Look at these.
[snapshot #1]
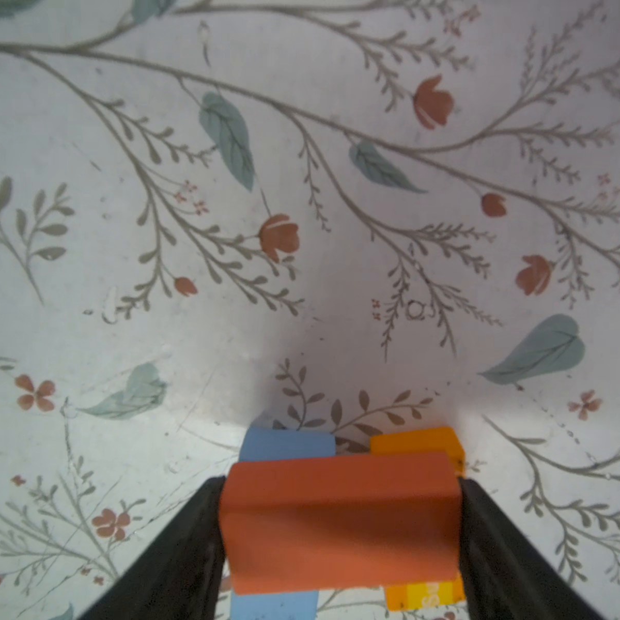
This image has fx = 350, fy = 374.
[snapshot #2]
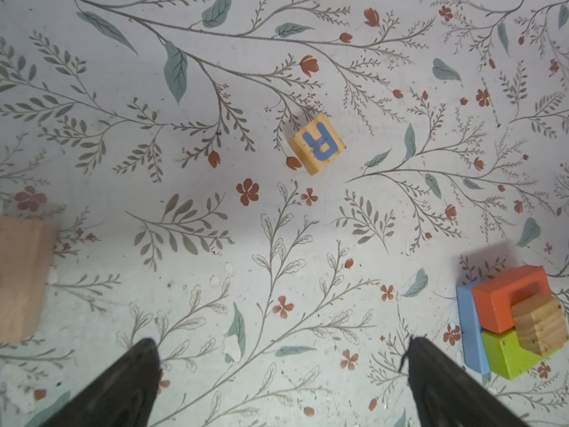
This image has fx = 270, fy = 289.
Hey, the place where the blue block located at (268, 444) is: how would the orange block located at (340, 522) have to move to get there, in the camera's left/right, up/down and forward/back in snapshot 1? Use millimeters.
left by 22 millimeters, up by 9 millimeters, forward by 22 millimeters
